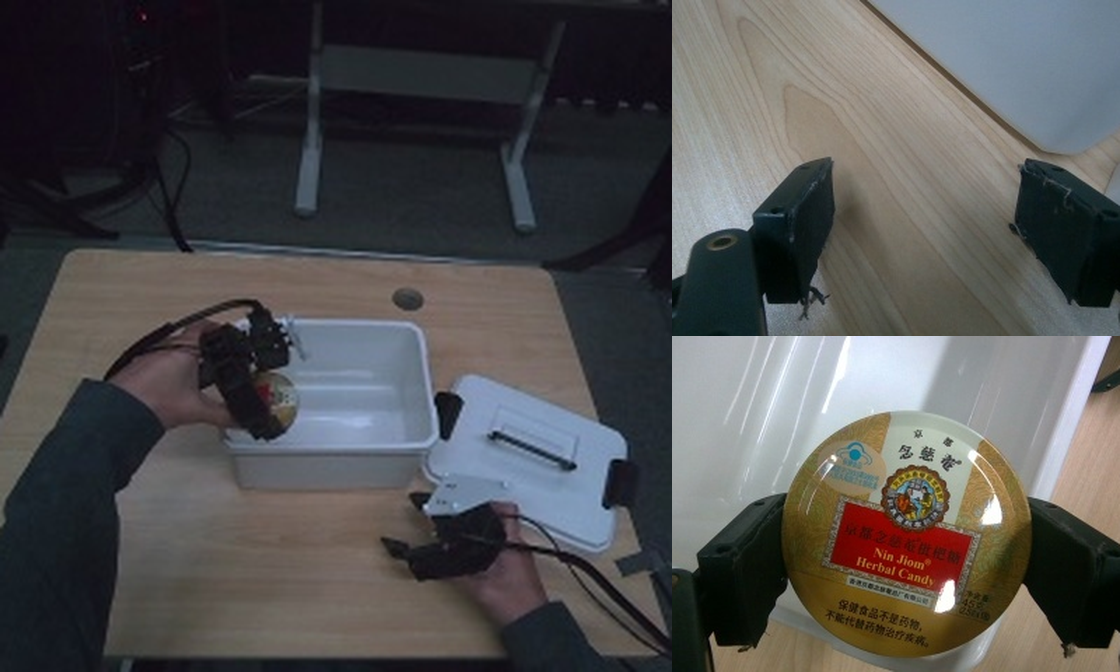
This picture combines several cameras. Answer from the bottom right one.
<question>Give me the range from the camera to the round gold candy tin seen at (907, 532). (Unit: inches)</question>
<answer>Approximately 3 in.</answer>
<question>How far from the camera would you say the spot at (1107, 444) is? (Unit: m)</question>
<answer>Approximately 0.24 m.</answer>
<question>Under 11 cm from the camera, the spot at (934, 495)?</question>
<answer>Yes.</answer>
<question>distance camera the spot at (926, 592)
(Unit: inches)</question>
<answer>Approximately 3 in.</answer>
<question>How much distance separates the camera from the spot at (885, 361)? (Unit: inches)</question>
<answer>Approximately 9 in.</answer>
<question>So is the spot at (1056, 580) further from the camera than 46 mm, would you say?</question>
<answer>Yes.</answer>
